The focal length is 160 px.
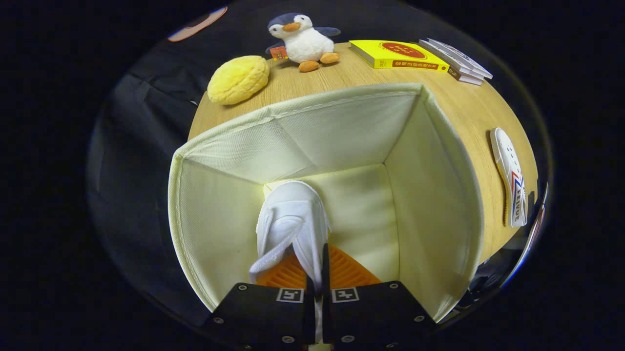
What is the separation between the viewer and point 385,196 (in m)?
0.210

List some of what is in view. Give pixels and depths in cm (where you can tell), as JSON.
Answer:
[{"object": "white shoe", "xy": [293, 219]}, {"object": "yellow round plush cushion", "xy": [238, 79], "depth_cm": 24.0}, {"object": "loose white strap", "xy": [271, 256]}, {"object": "yellow book", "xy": [398, 55]}, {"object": "wooden table", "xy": [468, 112]}, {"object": "penguin plush toy", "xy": [303, 41]}]

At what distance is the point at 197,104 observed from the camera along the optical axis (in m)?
0.547

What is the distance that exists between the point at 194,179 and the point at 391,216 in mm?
244

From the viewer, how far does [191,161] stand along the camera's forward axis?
0.115 meters

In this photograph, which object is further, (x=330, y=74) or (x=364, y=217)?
(x=330, y=74)

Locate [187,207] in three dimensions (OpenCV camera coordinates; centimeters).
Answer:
(-11.8, 2.7, 10.7)

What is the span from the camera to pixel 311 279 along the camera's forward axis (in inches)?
3.40

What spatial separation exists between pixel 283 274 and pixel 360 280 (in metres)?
0.051

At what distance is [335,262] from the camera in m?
0.105

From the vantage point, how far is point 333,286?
77mm

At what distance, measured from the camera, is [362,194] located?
0.217 m

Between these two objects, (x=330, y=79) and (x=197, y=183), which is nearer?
(x=197, y=183)

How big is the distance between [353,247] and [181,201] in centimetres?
22.5

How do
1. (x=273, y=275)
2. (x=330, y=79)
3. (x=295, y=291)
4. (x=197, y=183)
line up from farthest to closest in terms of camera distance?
(x=330, y=79), (x=197, y=183), (x=273, y=275), (x=295, y=291)

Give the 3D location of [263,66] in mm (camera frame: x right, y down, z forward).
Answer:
(-125, -301, 254)

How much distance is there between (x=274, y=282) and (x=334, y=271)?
0.134ft

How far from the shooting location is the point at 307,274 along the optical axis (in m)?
0.091
